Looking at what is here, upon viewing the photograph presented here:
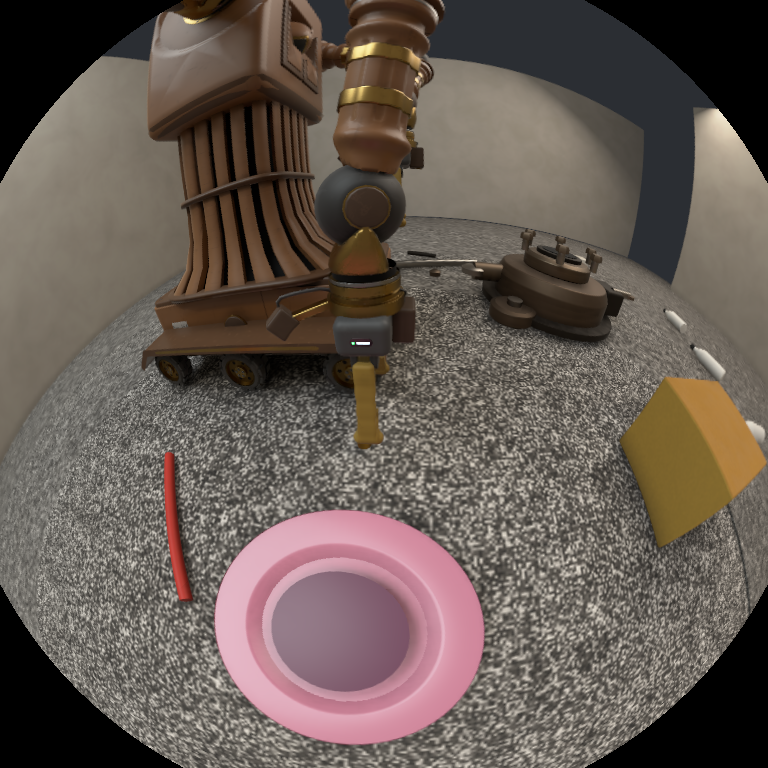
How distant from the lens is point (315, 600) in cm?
19.9

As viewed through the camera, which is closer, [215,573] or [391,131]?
[391,131]

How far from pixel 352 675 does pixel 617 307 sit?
1.087 m

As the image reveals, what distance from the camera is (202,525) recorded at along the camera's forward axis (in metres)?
0.271

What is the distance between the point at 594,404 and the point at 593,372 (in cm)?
12.2

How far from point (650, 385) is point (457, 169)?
9.968 feet

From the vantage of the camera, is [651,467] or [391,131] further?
[651,467]

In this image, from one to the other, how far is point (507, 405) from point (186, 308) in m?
0.645

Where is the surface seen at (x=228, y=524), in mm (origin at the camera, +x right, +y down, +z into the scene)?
(-214, 193, 278)

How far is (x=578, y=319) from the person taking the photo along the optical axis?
1.846 feet

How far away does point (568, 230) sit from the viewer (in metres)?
2.433

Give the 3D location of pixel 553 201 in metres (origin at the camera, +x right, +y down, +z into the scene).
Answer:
(2.137, -2.301, 2.226)

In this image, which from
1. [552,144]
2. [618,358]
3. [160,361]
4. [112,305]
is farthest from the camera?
[552,144]

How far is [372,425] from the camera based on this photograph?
0.255 meters

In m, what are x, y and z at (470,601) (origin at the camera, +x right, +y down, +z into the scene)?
(0.091, 0.229, 0.197)

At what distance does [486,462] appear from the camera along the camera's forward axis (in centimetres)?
34.6

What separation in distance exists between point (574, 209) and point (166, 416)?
4.180 m

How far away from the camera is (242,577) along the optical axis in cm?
21.4

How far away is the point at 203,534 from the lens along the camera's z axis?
261 millimetres

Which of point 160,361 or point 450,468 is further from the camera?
point 160,361

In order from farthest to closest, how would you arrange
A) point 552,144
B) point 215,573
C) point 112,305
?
point 552,144 → point 112,305 → point 215,573

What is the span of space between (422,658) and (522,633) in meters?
0.115

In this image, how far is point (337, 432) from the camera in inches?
15.73
